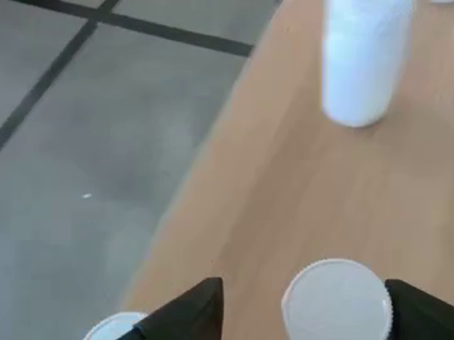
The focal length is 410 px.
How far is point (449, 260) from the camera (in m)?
0.160
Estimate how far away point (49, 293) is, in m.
1.232
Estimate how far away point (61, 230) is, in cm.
131.9
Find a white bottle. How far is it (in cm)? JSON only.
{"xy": [367, 24], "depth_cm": 14.5}
